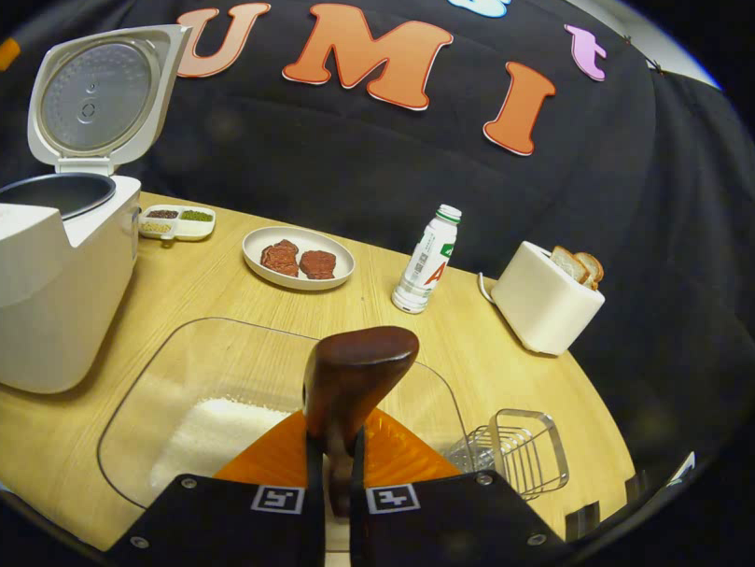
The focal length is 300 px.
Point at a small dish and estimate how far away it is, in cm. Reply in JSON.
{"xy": [267, 236], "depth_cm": 59.1}
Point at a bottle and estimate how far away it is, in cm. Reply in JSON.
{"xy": [432, 252], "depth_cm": 43.5}
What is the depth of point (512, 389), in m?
0.350
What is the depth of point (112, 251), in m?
0.242
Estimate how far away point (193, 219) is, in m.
0.578
